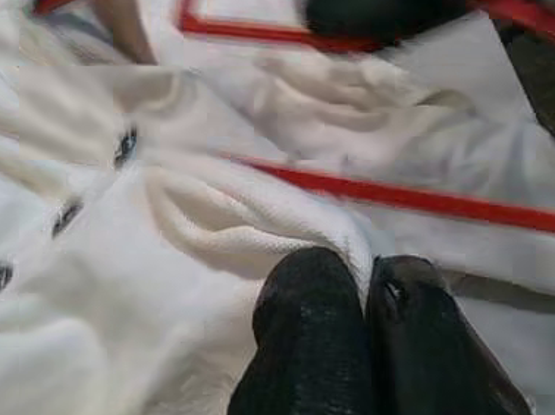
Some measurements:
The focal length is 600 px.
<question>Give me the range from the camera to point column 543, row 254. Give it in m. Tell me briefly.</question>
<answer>Depth: 0.232m.</answer>
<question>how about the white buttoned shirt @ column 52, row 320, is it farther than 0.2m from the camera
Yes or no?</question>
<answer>no</answer>
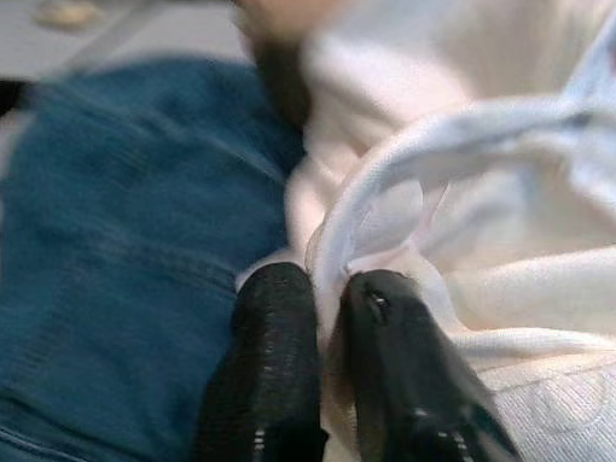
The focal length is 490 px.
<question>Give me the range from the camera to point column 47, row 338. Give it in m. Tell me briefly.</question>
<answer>Depth: 0.216m.</answer>
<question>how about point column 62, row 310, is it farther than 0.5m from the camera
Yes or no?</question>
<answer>no</answer>
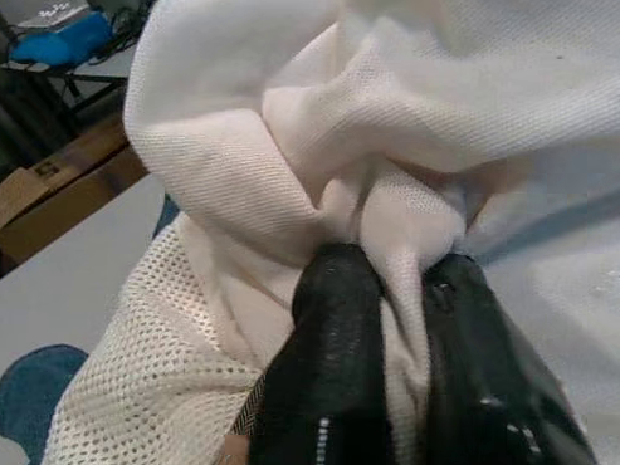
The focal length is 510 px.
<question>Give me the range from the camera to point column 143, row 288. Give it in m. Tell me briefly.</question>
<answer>Depth: 0.116m.</answer>
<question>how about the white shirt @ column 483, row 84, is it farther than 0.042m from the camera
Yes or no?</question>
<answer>yes</answer>
